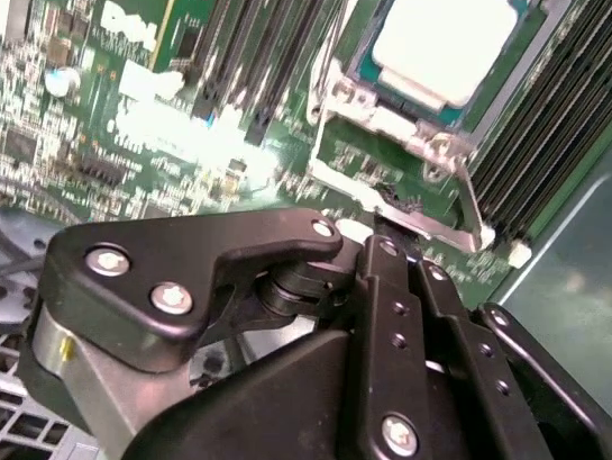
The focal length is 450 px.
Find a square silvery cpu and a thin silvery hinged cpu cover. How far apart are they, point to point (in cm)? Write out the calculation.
Square silvery cpu: pixel (447, 41), depth ≈ 16.2 cm
Thin silvery hinged cpu cover: pixel (374, 120), depth ≈ 17.7 cm
Difference across the image ≈ 3.6 cm
Depth difference = 17.7 − 16.2 = 1.5 cm
Total distance = √(difference across the image² + depth difference²) = √(3.6² + 1.5²) = 3.9 cm
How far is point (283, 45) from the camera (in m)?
0.165
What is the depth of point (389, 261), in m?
0.118
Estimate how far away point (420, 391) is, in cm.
7.3
